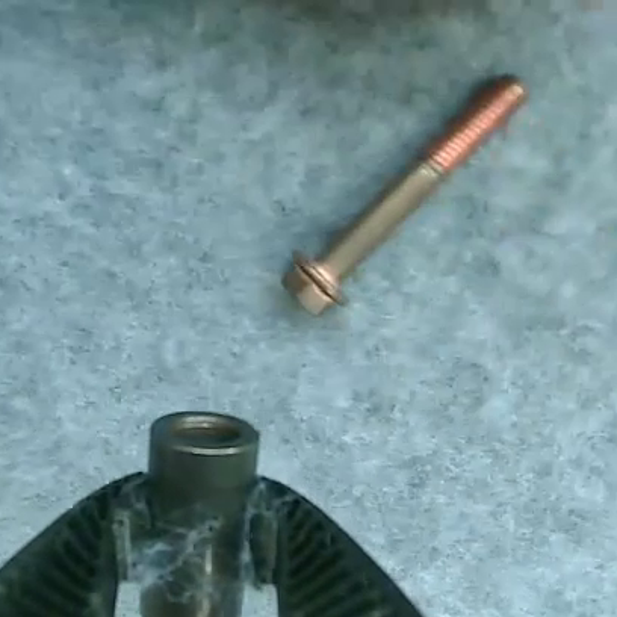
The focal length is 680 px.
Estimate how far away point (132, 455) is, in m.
0.214
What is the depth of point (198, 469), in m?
0.106
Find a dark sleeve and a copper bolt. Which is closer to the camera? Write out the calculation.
Dark sleeve: pixel (204, 451), depth ≈ 10.5 cm
Copper bolt: pixel (401, 195), depth ≈ 17.4 cm
Compare the depths: 10.5 < 17.4
Closer to the camera: dark sleeve
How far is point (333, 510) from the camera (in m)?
0.219
